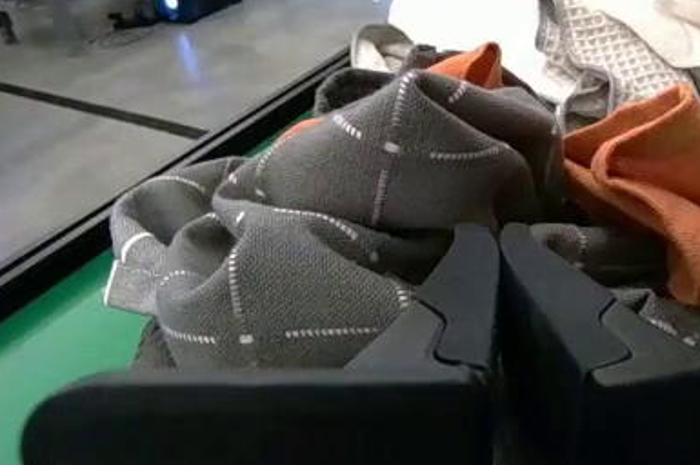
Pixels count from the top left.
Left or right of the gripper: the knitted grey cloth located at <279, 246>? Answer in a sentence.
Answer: The lateral correction needed for the knitted grey cloth located at <279, 246> is to the left.
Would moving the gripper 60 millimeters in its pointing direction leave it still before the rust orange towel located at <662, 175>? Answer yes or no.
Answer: No
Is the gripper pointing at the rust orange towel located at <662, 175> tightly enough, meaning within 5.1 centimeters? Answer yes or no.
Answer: Yes
